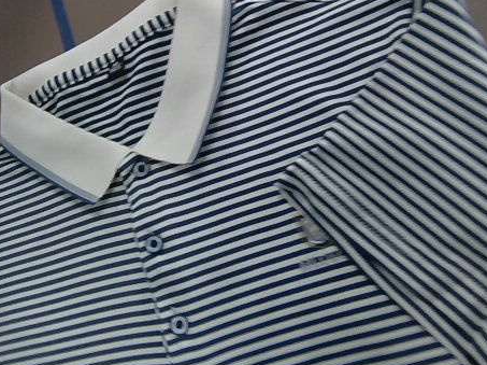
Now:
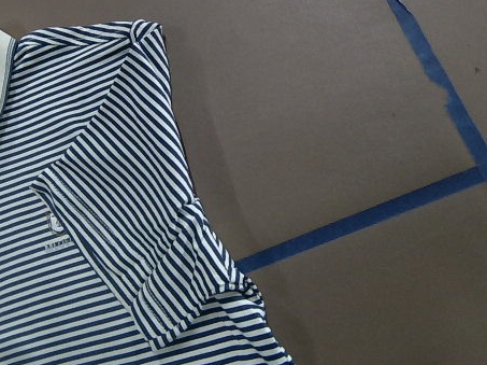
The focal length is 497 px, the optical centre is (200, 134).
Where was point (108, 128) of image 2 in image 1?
[390, 103]
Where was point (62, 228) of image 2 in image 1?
[326, 239]
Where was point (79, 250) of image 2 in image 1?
[356, 267]
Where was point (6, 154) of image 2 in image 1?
[229, 142]
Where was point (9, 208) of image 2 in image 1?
[238, 212]
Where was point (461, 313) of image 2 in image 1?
out of view
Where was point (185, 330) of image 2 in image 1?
out of view
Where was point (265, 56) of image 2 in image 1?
out of view
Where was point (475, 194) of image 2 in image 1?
out of view
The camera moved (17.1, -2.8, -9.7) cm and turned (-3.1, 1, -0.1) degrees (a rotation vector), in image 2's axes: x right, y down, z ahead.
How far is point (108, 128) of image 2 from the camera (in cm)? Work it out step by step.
Match in image 1: (390, 103)
Lens distortion: small
With the camera's turn undone = (390, 103) rotated by (3.1, -1, 0.1) degrees = (381, 77)
Shift in x = 381 - 108 = 273 px
Pixels from centre = 381 - 200 = 181 px
Depth = (focal length * move right - pixels from centre * move ahead) / shift = (497 * 17.1 - 181 * (-9.7)) / 273 = (8498.7 - (-1755.7)) / 273 = 10254.4 / 273 = 37.6 cm
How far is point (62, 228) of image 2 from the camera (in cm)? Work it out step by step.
Match in image 1: (326, 239)
Lens distortion: small
With the camera's turn undone = (326, 239) rotated by (3.1, -1, 0.1) degrees = (315, 211)
Shift in x = 315 - 62 = 253 px
Pixels from centre = 315 - 200 = 115 px
Depth = (focal length * move right - pixels from centre * move ahead) / shift = (497 * 17.1 - 115 * (-9.7)) / 253 = (8498.7 - (-1115.5)) / 253 = 9614.2 / 253 = 38.0 cm
